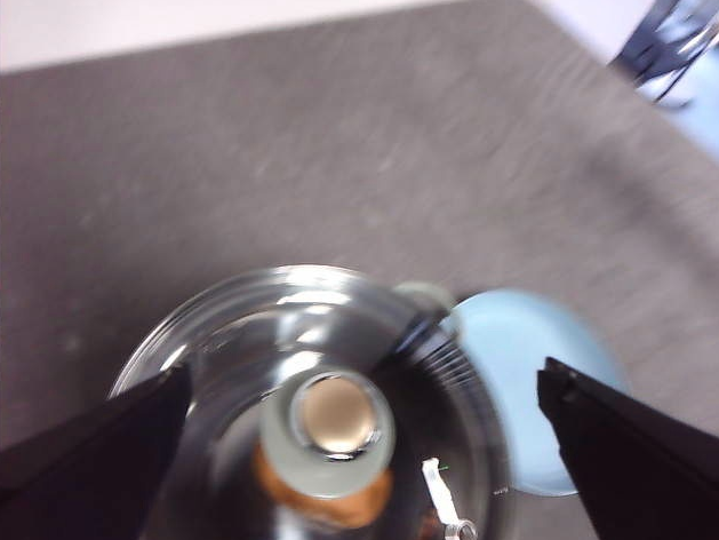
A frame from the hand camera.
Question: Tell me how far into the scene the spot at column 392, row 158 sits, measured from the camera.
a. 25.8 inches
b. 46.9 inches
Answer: a

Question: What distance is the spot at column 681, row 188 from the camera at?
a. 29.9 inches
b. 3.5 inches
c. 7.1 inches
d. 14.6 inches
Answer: a

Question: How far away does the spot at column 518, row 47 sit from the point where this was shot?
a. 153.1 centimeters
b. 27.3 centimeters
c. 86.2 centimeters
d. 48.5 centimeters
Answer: c

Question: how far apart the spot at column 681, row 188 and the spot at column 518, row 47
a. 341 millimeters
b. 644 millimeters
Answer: a

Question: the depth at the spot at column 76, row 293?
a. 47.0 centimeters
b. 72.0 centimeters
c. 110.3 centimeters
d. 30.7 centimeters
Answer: a

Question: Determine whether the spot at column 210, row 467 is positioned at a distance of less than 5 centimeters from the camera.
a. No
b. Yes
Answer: a

